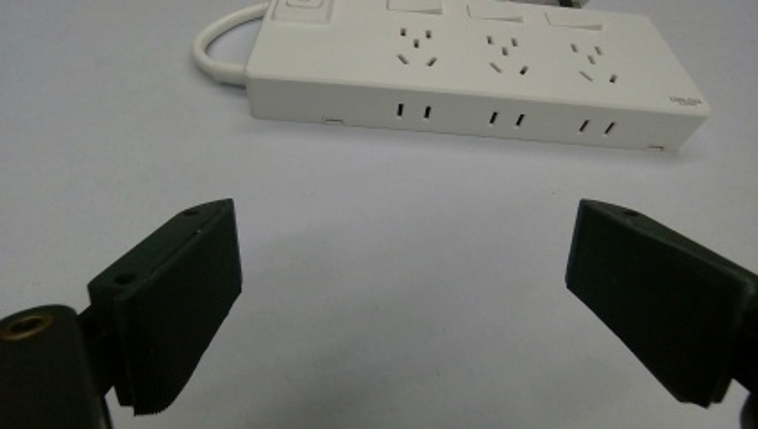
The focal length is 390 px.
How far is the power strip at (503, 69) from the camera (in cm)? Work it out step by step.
Physical size: about 21.0 cm
Endpoints: (254, 49), (694, 85)
Apparent size = sqrt((694 - 254)^2 + (85 - 49)^2) = 441 px
Depth = focal length * physical size / apparent size = 390 * 21.0 / 441 = 18.6 cm
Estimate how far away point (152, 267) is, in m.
0.066
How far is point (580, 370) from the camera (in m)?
0.130
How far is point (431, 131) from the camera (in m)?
0.188
